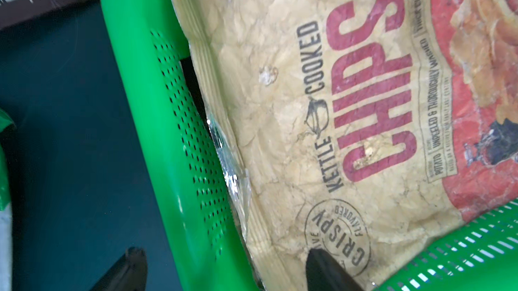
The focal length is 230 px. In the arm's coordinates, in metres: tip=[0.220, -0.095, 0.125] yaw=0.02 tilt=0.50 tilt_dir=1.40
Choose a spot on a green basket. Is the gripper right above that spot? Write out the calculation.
Green basket: at (494, 266)
Spot straight below the gripper: (218, 217)
Gap right in the picture: about 0.156 m
Gap up in the picture: about -0.023 m
Picture right, in the arm's axes = (cos(yaw), sin(yaw)) = (cos(0.02), sin(0.02)) = (1.000, 0.020)
Picture up, in the arm's axes = (-sin(yaw), cos(yaw)) = (-0.020, 1.000)
Move = gap right * picture right + gap up * picture up = 0.156 * (1.000, 0.020) + (-0.023) * (-0.020, 1.000) = (0.156, -0.020) m
New position = tip + move = (0.220, -0.095) + (0.156, -0.020) = (0.376, -0.115) m
Distance to move = sqrt(0.156^2 + (-0.020)^2) = 0.157 m
Lined up (within 0.02 m)? 0.157 >= 0.02, so no
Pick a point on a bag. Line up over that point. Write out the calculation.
Bag: at (378, 44)
Spot straight below the gripper: (218, 217)
Gap right in the picture: about 0.092 m
Gap up in the picture: about 0.097 m
Picture right, in the arm's axes = (cos(yaw), sin(yaw)) = (cos(0.02), sin(0.02)) = (1.000, 0.020)
Picture up, in the arm's axes = (-sin(yaw), cos(yaw)) = (-0.020, 1.000)
Move = gap right * picture right + gap up * picture up = 0.092 * (1.000, 0.020) + 0.097 * (-0.020, 1.000) = (0.090, 0.099) m
New position = tip + move = (0.220, -0.095) + (0.090, 0.099) = (0.310, 0.004) m
Distance to move = sqrt(0.090^2 + 0.099^2) = 0.134 m
Lined up before the move (within 0.02 m)? 0.134 >= 0.02, so no
